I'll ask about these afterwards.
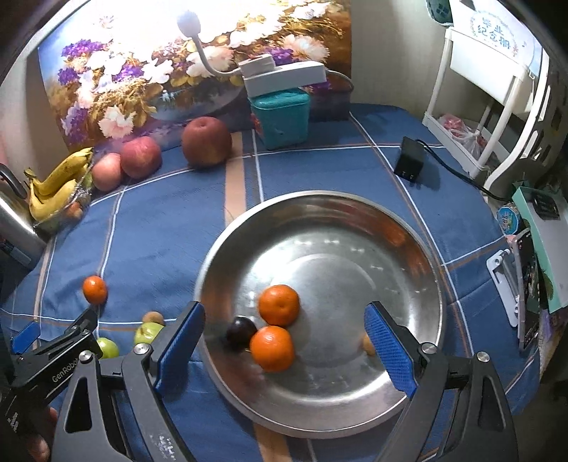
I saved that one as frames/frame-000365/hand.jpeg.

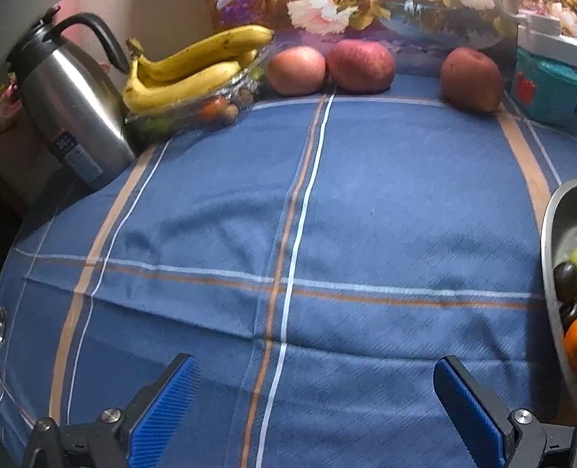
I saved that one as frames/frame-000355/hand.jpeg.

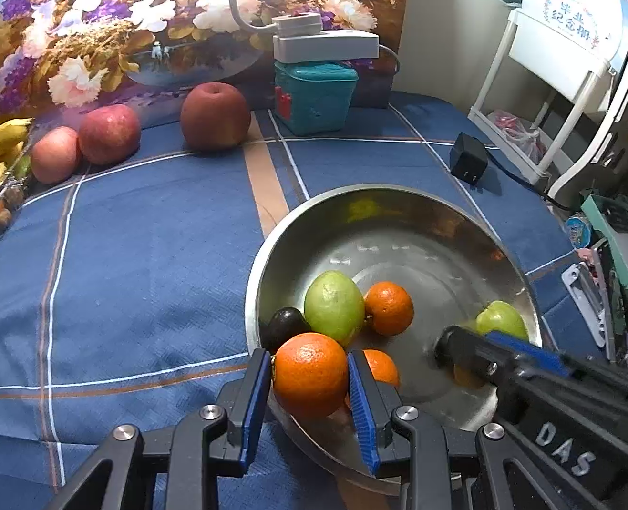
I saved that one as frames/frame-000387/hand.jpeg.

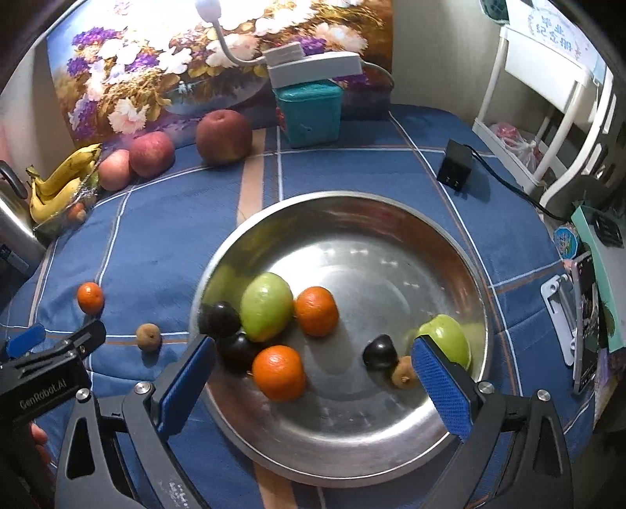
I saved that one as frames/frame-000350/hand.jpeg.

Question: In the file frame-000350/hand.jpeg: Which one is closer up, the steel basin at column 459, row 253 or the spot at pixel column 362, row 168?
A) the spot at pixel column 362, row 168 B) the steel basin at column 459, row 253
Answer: B

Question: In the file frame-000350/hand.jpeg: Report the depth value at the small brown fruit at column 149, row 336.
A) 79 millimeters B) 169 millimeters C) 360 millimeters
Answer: B

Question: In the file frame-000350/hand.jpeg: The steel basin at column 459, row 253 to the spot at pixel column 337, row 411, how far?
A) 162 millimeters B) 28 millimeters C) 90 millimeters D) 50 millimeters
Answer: A

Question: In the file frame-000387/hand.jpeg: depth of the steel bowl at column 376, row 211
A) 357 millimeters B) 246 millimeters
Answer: B

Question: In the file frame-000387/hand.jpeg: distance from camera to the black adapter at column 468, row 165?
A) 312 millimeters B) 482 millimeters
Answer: A

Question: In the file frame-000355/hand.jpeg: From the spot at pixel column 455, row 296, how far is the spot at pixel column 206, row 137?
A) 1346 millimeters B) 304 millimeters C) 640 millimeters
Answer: B

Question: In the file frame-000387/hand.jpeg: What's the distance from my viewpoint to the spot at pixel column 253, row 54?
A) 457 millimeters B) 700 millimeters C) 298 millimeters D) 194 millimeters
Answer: C

